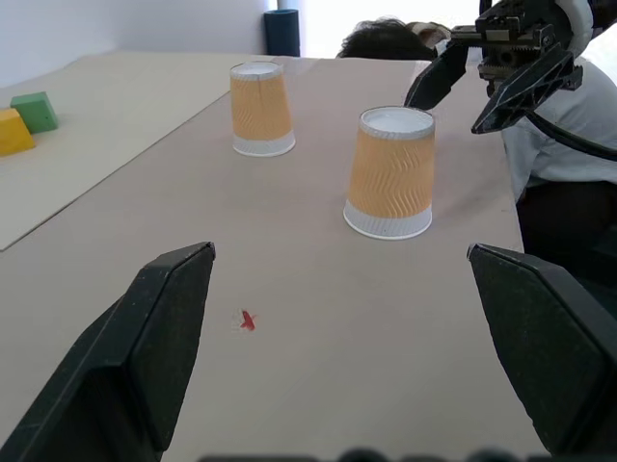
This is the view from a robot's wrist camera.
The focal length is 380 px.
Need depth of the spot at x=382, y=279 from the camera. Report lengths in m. 0.264 meters.
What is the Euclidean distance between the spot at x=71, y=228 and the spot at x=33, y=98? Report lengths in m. 0.277 meters.
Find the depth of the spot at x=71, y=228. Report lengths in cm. 32.7 centimeters.
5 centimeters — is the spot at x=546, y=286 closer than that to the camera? No.
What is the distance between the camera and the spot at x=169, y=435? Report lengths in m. 0.071 meters.
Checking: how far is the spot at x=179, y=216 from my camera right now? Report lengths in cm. 33.4 centimeters.
